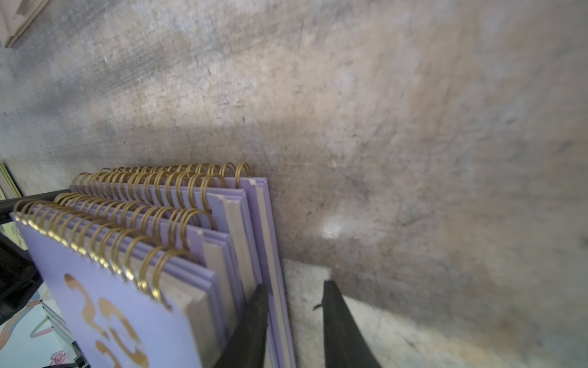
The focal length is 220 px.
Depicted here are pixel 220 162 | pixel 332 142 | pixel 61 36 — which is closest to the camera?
pixel 332 142

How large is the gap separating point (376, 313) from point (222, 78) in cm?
12.1

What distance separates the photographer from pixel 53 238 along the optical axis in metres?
0.099

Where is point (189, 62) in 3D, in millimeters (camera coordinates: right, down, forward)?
(-52, -56, 104)

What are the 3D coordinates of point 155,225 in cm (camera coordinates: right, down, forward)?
(-5.3, 1.5, 8.2)

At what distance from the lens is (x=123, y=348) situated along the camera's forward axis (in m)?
0.097

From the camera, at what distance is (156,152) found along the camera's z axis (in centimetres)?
13.6

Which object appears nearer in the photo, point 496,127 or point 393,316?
point 496,127

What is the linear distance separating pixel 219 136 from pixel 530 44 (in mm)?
112

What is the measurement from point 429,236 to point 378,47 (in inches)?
2.45

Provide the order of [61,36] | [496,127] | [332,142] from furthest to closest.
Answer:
1. [61,36]
2. [332,142]
3. [496,127]

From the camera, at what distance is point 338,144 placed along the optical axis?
3.26 inches

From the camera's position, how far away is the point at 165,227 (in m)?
0.080

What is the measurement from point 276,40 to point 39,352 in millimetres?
919

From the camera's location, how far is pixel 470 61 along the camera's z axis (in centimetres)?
6.0

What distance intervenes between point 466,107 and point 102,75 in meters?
0.200

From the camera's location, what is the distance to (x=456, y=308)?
8.1 centimetres

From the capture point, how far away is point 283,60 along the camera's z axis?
0.083 metres

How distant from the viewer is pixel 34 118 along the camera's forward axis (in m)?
0.214

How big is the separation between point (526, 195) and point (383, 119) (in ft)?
0.146

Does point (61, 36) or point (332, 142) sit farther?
point (61, 36)

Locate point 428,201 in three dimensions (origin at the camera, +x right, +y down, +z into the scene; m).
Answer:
(0.046, 0.005, 0.075)

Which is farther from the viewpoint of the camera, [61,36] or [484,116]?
[61,36]
